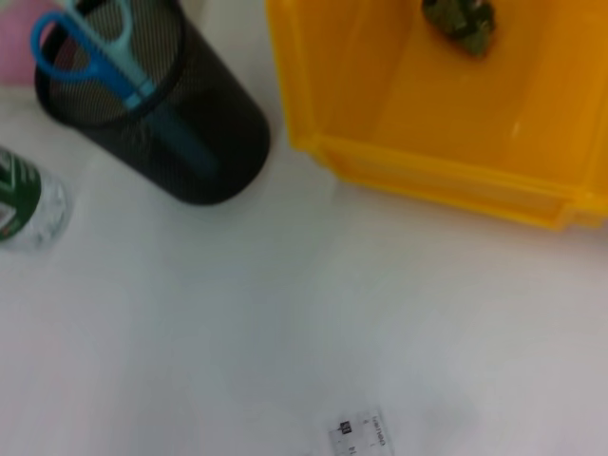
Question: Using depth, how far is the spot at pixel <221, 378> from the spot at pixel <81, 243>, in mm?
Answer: Looks like 136 mm.

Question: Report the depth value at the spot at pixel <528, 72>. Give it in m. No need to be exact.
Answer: Close to 0.31 m.

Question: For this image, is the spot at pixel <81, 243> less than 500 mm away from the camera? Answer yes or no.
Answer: Yes.

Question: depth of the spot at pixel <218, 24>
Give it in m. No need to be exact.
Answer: It's roughly 0.39 m from the lens.

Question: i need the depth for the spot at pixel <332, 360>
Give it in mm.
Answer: That's 293 mm.

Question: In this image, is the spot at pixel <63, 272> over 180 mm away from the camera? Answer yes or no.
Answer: Yes.

